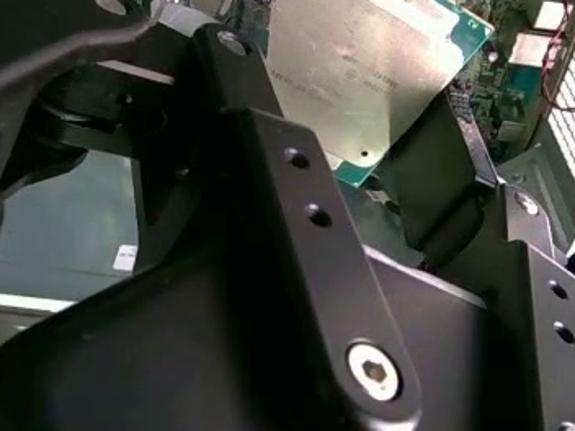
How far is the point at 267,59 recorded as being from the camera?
14.4 cm

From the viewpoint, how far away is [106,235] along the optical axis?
0.319 metres

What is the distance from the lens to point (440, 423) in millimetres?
77

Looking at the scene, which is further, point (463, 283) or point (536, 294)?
point (463, 283)

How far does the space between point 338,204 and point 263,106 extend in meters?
0.024

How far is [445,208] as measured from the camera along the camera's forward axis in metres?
0.139

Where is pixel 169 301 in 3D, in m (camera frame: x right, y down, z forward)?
(-0.013, 0.009, 0.072)

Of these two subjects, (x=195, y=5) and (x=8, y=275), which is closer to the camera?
(x=8, y=275)

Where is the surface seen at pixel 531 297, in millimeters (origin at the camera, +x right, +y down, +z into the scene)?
(36, 12, 95)

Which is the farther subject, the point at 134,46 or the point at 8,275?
the point at 8,275

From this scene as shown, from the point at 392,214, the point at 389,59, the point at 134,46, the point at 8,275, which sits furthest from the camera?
the point at 392,214

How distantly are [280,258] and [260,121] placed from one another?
0.027m

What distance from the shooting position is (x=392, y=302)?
8.9 cm

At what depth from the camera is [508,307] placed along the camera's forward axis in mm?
97

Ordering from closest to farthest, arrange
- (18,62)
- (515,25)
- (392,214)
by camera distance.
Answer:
(18,62), (515,25), (392,214)

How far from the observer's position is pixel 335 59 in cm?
14.4

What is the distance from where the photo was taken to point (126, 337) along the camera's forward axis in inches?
2.61

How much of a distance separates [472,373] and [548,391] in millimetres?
10

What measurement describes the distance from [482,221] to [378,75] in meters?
0.042

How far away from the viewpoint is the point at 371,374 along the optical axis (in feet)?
0.224

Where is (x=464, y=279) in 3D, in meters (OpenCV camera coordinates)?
(0.032, 0.012, 0.117)

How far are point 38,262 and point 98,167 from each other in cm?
8.0

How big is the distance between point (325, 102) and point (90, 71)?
0.212 feet
